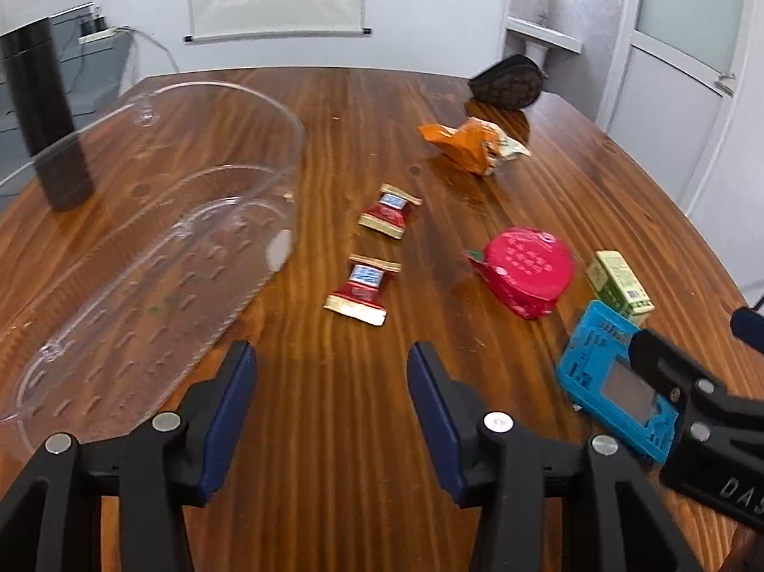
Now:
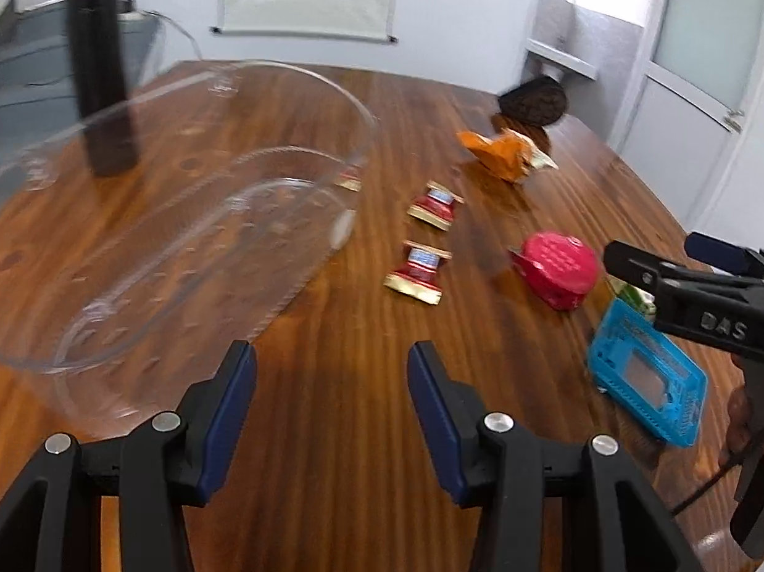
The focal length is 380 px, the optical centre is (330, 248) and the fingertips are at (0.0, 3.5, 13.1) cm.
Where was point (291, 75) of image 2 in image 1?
[228, 91]
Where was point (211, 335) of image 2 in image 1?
[148, 371]
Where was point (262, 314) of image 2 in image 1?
[197, 347]
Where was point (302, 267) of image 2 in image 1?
[239, 294]
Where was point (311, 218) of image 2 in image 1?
[252, 239]
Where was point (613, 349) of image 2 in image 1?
[590, 359]
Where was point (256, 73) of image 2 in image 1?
[196, 92]
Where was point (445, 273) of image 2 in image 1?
[394, 288]
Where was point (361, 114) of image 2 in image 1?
[292, 125]
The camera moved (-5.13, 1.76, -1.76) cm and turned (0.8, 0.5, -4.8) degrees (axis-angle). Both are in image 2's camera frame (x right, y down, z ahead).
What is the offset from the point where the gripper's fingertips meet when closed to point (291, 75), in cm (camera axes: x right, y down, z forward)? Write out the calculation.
Match in image 1: (228, 91)
Lens distortion: too large to triangulate
Estimated depth ~ 31.1 cm
Right of the camera ~ -3.5 cm
Down from the camera ~ -15.3 cm
Offset = (right, down, depth) - fingertips = (-3.5, -15.3, 31.1) - (0.0, 3.5, 13.1) = (-3.5, -18.8, 18.0) cm
Between the fingers? no
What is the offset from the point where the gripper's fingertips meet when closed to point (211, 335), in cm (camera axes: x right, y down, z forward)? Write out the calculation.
Match in image 1: (148, 371)
Lens distortion: too large to triangulate
Estimated depth ~ 23.5 cm
Right of the camera ~ -7.8 cm
Down from the camera ~ 5.7 cm
Offset = (right, down, depth) - fingertips = (-7.8, 5.7, 23.5) - (0.0, 3.5, 13.1) = (-7.8, 2.2, 10.4) cm
Between the fingers? no
